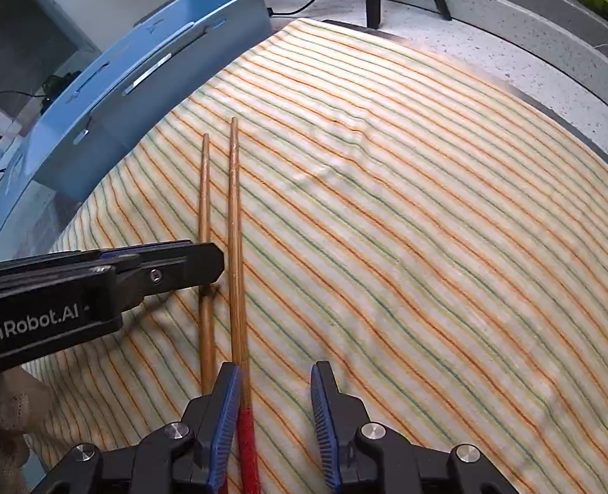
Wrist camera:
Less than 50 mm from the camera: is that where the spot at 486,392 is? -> No
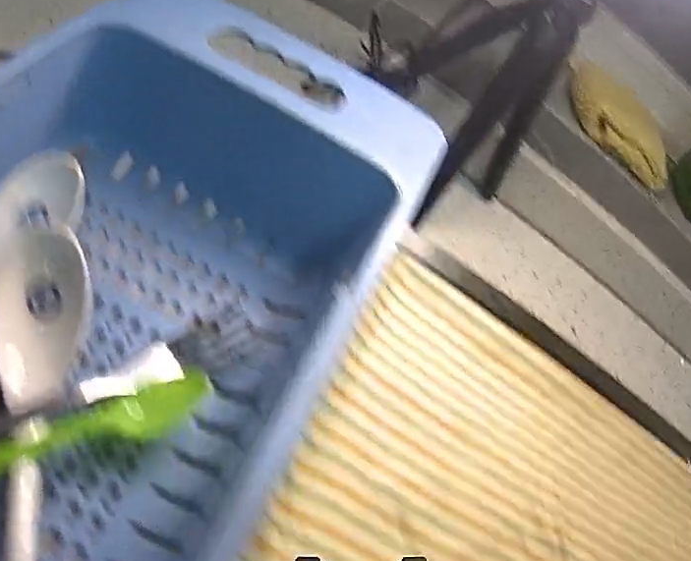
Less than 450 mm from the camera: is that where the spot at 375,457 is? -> Yes
